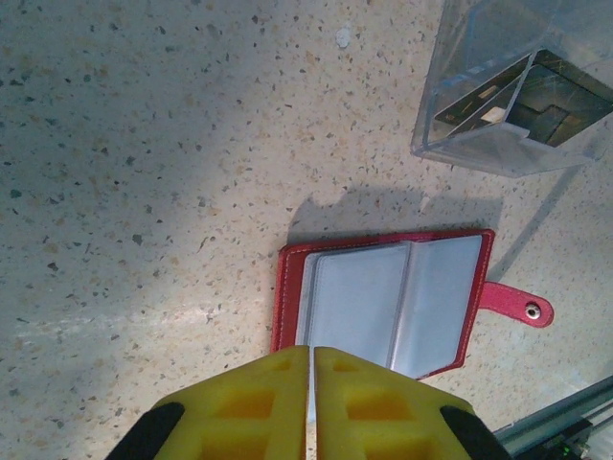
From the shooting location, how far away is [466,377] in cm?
29.6

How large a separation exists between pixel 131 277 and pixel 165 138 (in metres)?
0.053

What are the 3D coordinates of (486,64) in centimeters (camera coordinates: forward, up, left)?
(17.1, 7.6, -8.3)

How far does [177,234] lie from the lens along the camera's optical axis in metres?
0.145

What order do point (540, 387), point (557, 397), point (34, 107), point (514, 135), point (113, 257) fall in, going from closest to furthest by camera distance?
point (34, 107), point (113, 257), point (514, 135), point (540, 387), point (557, 397)

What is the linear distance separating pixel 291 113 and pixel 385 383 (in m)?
0.116

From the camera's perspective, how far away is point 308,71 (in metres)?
0.153

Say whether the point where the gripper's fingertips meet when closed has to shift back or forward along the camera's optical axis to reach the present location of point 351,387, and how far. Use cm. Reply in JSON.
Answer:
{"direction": "back", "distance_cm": 2.3}

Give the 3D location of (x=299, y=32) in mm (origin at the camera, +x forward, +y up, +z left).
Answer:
(147, 78, 3)

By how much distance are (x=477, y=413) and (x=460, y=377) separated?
6.5cm

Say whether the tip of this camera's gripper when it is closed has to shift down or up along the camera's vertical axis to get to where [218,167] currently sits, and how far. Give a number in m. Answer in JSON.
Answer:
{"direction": "up", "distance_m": 0.058}

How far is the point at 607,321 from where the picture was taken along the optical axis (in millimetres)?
434

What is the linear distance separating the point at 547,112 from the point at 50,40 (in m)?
0.212

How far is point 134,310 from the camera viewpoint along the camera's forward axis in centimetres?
14.4

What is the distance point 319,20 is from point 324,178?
65 millimetres

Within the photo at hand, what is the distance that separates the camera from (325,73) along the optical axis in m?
0.158

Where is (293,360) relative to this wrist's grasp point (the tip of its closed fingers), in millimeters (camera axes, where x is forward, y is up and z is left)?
(-12, 6, 4)

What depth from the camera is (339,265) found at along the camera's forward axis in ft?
0.582

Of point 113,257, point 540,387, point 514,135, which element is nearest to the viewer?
point 113,257

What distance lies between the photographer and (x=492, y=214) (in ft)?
0.821

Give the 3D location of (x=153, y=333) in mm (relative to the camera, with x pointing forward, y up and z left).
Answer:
(151, -42, 62)

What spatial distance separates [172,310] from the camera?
0.152 m

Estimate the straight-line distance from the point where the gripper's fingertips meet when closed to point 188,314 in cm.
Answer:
8.1

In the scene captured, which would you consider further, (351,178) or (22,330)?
(351,178)

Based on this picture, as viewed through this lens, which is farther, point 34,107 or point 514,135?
point 514,135

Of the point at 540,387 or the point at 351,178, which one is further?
the point at 540,387

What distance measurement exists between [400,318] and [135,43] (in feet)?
0.588
